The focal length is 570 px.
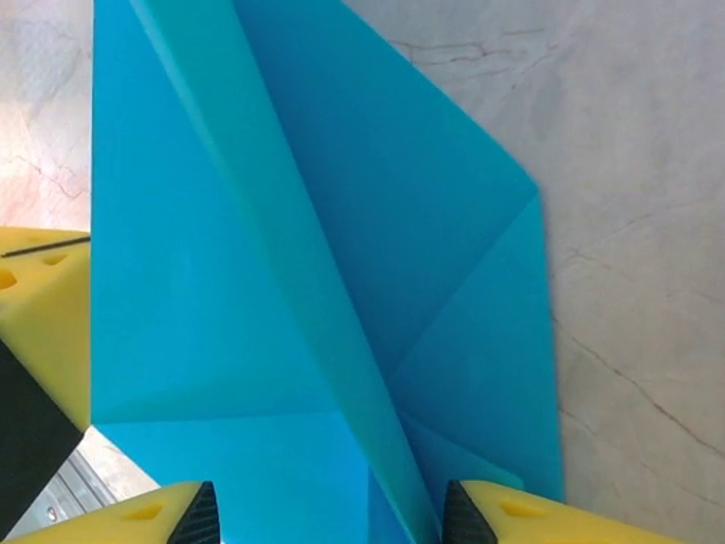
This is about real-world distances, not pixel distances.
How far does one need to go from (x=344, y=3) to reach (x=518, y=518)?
8.4 centimetres

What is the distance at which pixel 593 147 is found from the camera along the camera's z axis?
0.079 metres

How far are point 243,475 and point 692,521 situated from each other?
7.4cm

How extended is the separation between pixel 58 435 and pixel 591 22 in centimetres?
11.9

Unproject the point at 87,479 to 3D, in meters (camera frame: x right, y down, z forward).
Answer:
(-0.148, 0.111, 0.287)

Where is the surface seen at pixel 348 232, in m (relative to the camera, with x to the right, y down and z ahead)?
(-0.003, -0.007, 0.103)

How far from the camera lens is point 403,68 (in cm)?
9.3

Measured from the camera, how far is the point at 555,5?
0.077 metres

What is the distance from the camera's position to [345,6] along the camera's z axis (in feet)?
0.316

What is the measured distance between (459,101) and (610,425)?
0.054 meters

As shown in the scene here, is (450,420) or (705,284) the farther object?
(450,420)

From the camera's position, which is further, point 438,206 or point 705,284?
point 438,206

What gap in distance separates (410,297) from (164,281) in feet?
0.142

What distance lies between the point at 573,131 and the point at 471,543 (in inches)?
2.29

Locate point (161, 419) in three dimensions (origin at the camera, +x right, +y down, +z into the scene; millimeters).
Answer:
(-39, 29, 106)

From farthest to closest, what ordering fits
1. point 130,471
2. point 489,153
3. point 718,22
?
point 130,471
point 489,153
point 718,22

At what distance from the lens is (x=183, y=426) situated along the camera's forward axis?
105 millimetres

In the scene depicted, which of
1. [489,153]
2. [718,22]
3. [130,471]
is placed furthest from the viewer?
[130,471]

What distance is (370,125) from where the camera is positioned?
97 millimetres

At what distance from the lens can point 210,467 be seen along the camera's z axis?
0.107m

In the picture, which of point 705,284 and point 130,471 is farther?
point 130,471

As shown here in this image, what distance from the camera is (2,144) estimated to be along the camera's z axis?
24.5 centimetres

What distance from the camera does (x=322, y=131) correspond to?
100 millimetres
